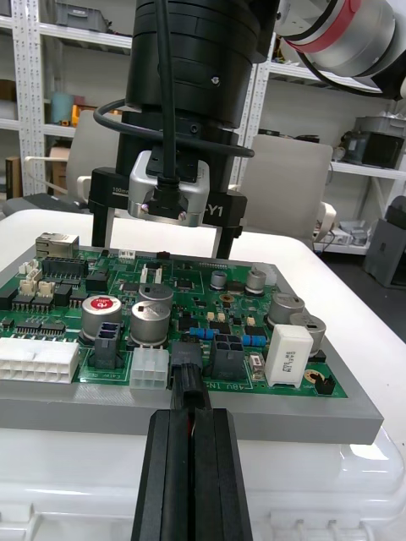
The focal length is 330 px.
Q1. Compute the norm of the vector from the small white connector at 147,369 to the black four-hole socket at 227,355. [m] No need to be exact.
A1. 0.03 m

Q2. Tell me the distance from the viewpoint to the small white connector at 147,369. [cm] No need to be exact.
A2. 13 cm

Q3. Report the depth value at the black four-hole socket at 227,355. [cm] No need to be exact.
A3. 14 cm

